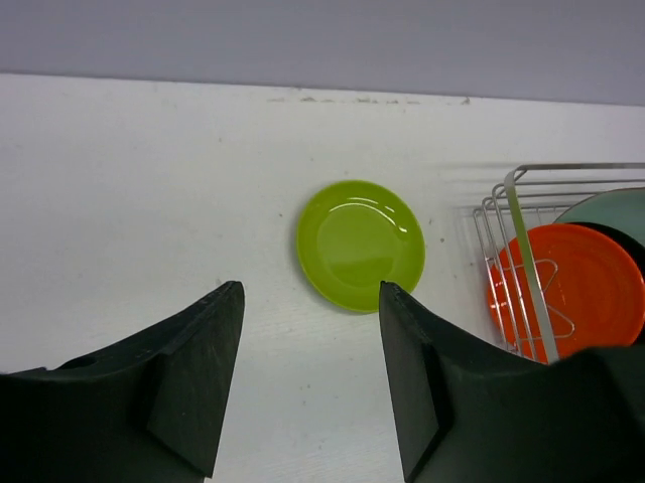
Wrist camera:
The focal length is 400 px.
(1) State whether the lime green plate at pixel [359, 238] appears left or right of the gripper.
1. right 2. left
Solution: 1. right
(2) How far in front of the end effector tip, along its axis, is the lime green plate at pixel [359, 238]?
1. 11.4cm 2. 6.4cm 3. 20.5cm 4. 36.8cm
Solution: 3. 20.5cm
